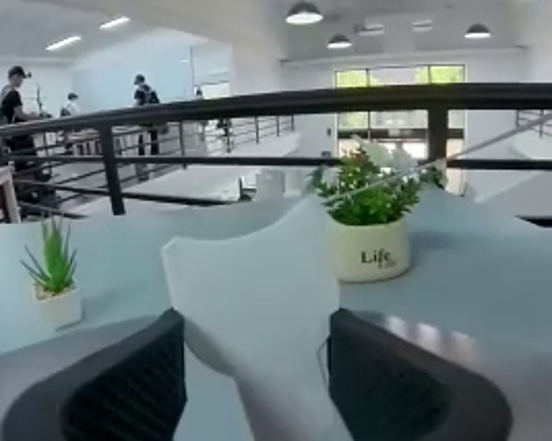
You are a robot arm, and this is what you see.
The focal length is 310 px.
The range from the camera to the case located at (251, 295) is 11cm.
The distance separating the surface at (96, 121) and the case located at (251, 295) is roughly 151cm.
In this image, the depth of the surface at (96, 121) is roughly 128cm.
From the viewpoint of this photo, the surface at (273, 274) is 11cm away.
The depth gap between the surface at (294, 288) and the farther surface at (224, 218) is 54cm.
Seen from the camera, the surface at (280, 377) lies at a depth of 10cm.
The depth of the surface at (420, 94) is 80cm.
